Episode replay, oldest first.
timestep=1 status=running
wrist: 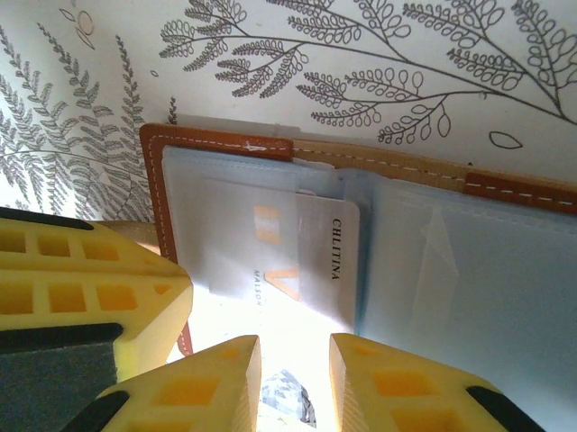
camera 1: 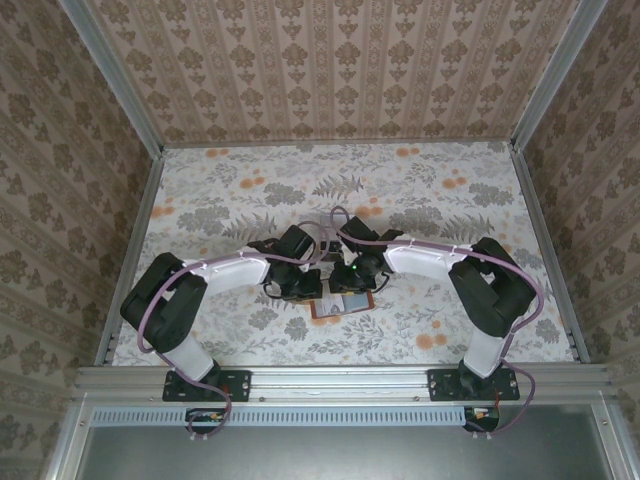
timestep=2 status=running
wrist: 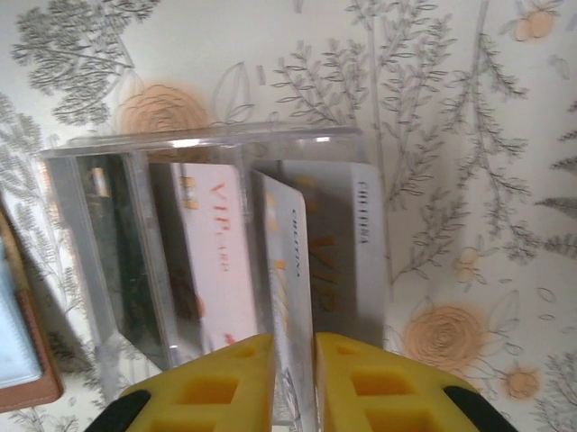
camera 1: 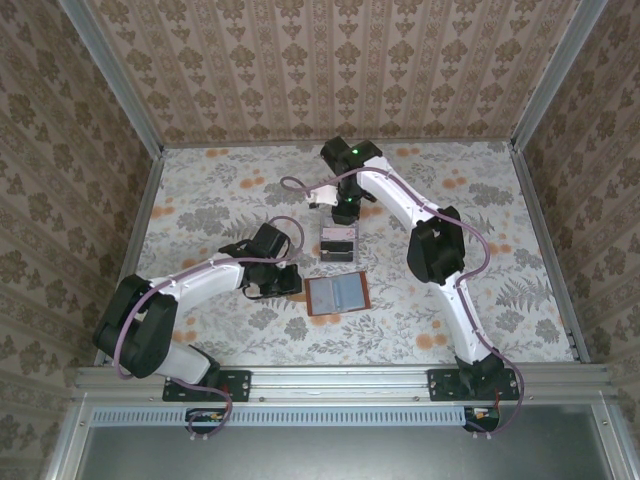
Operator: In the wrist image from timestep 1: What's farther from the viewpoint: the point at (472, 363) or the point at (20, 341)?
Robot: The point at (472, 363) is further.
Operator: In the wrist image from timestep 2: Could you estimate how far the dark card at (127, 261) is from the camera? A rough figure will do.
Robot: I'd say 130 mm.
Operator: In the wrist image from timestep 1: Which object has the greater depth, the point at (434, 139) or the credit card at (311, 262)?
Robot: The credit card at (311, 262), I'd say.
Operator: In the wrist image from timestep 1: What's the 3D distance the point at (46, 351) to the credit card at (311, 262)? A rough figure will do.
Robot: 65 mm or so.
